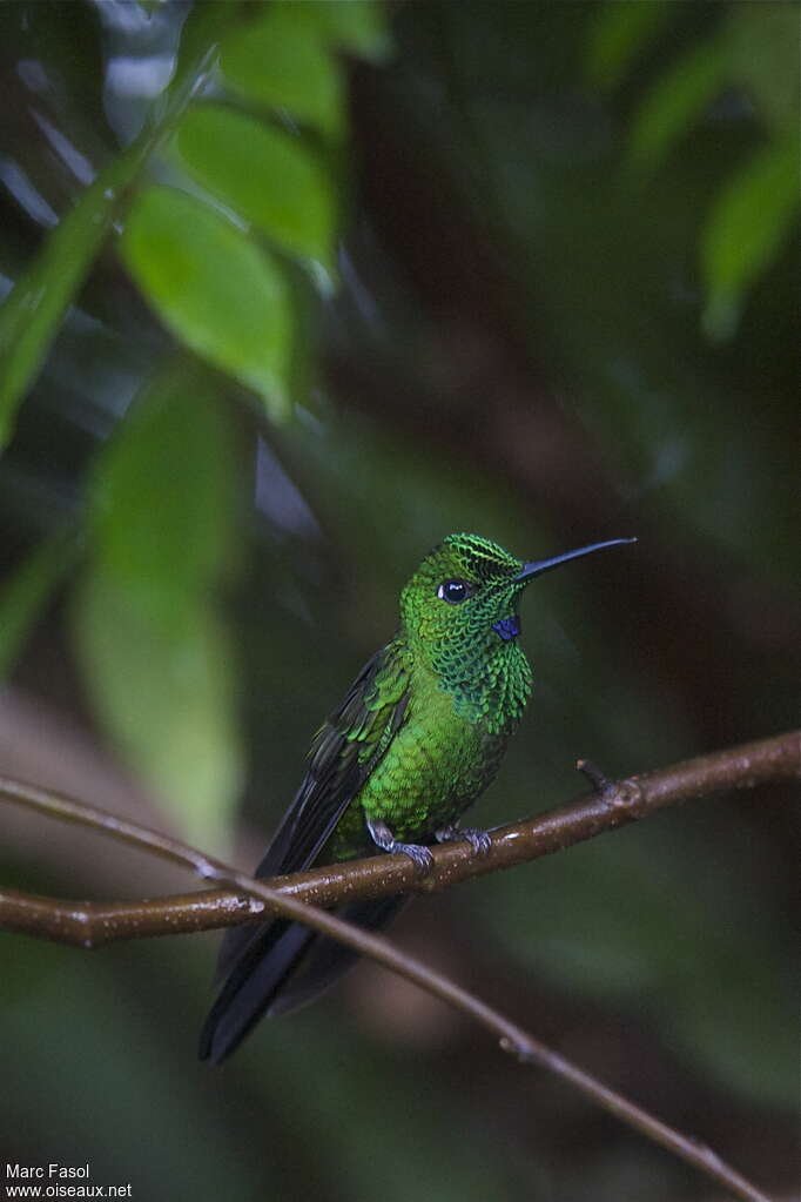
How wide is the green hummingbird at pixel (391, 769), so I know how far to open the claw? 3.3 centimetres wide.
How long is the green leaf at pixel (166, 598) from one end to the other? 7.9 centimetres, roughly.
